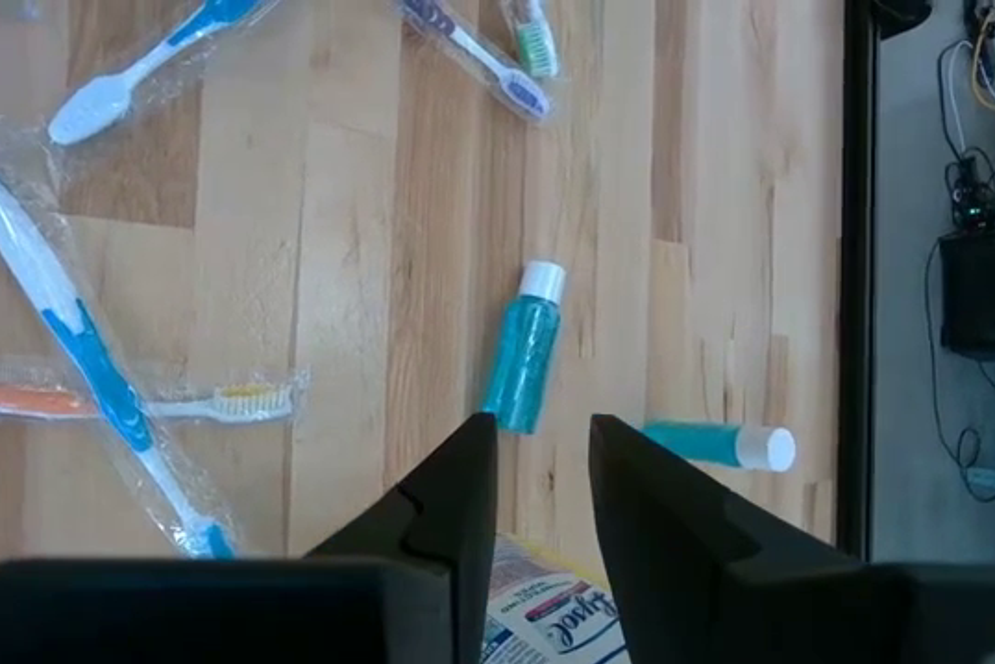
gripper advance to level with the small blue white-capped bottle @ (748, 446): 0.175 m
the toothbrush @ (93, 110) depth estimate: 0.216 m
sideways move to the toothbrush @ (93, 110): left: 0.153 m
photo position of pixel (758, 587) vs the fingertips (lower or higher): lower
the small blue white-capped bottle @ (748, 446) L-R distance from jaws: right: 0.125 m
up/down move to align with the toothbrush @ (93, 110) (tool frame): up: 0.056 m
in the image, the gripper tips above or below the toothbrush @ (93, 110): below
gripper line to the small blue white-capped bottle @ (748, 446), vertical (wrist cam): down: 0.108 m
